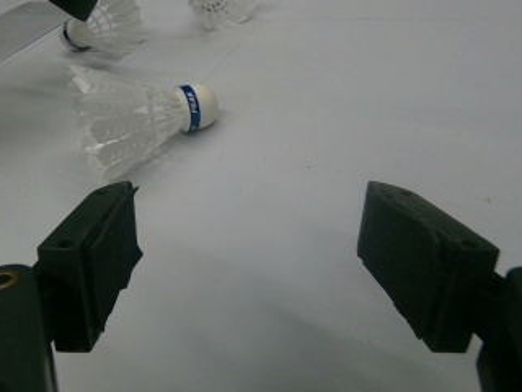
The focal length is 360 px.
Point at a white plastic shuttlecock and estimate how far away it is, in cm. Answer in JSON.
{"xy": [108, 35], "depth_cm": 33.4}
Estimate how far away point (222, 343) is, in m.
0.12
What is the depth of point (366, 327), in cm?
11.7
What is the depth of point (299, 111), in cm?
20.7
